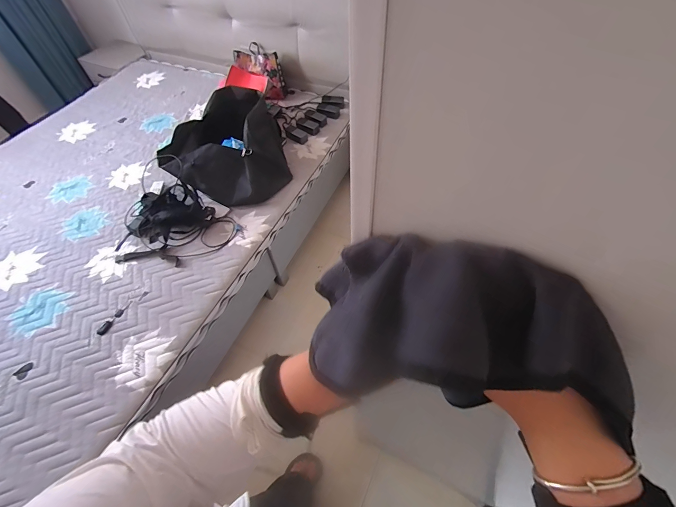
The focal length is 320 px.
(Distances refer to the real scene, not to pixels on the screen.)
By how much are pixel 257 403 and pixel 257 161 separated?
139.6cm

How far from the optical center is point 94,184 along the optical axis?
63.42 inches

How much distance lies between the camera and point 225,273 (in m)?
1.267

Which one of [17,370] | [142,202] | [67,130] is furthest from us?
[67,130]

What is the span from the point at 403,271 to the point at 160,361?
44.00 inches

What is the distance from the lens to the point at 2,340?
111.8 centimetres

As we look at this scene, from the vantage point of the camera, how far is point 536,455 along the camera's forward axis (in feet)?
0.747

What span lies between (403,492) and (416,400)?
380mm

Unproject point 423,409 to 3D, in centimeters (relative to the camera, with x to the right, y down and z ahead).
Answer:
(38.9, 70.7, 145.3)

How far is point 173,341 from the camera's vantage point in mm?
1098

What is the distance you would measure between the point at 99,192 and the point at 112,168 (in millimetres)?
214

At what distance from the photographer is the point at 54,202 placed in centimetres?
153.7

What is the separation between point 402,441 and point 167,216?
57.11 inches

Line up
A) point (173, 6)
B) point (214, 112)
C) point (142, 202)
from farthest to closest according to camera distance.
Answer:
1. point (173, 6)
2. point (214, 112)
3. point (142, 202)

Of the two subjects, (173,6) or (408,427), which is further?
(173,6)

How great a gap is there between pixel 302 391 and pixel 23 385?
123.7 centimetres

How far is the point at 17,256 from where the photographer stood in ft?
4.350

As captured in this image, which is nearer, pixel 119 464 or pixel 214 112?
pixel 119 464

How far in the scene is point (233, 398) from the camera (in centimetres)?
30.1

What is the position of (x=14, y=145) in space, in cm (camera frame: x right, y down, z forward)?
(-186.8, -62.1, 185.2)

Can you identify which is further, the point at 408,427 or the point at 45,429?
the point at 408,427

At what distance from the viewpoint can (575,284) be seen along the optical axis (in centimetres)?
17.3

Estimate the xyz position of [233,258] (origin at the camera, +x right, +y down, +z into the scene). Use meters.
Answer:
(-0.424, 0.020, 1.297)
